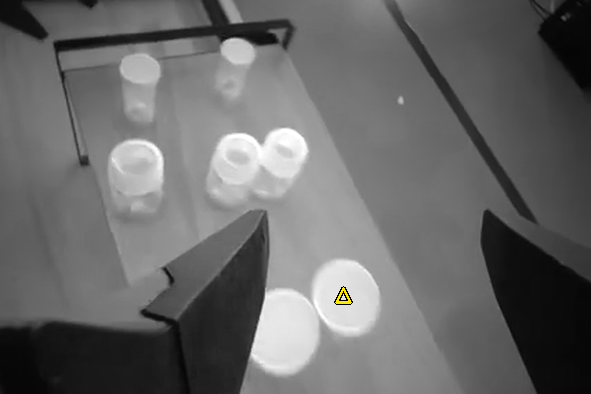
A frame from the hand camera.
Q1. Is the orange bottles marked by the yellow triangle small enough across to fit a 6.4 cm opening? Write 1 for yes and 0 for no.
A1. 1

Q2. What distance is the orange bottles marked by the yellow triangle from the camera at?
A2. 27.9 cm

